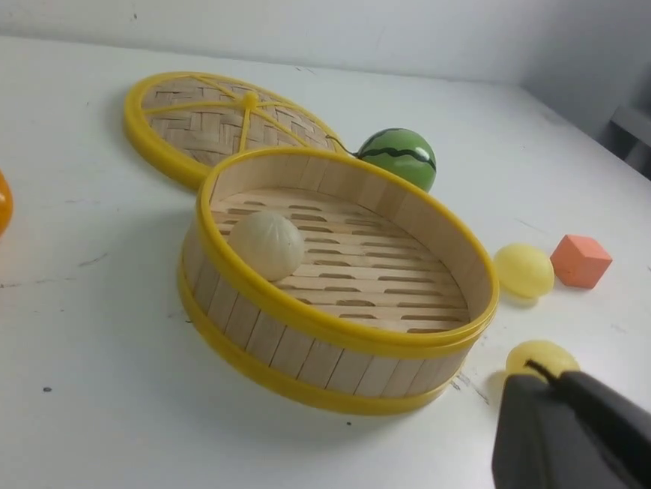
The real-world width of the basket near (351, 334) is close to 7.7in.
